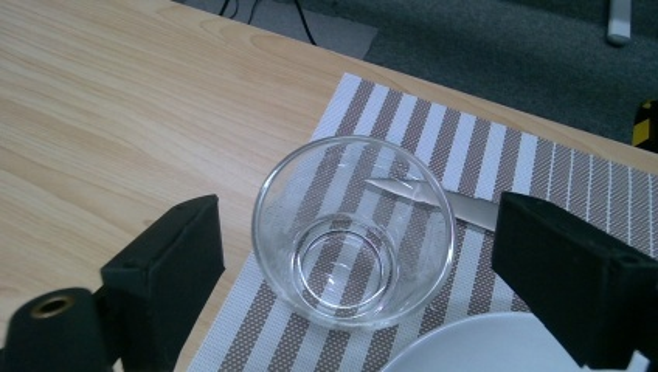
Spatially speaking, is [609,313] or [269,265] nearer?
[609,313]

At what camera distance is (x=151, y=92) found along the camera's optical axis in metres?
0.253

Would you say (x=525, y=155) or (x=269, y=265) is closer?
(x=269, y=265)

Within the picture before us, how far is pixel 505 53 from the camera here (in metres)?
1.201

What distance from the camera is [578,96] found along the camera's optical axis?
1121 millimetres

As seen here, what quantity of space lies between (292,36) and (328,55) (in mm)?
1059

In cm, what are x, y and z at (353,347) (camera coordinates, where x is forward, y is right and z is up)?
(17.9, 1.3, -8.7)

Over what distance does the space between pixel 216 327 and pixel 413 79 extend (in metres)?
0.223

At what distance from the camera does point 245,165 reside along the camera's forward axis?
0.747 ft

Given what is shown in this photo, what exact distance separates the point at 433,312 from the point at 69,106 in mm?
287

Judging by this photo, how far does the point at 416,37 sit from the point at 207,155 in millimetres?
1194

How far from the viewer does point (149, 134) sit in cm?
23.7

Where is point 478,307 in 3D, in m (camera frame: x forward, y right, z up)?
(0.190, 0.085, -0.069)

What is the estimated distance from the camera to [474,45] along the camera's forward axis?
121.6 centimetres

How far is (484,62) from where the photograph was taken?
3.866 feet

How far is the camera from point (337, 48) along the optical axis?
1195 millimetres

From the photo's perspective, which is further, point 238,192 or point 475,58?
point 475,58

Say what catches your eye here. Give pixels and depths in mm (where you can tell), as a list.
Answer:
- clear glass (354, 231)
- striped placemat (498, 165): 232 mm
- white plate (483, 349): 169 mm
- metal utensil (441, 200): 130 mm
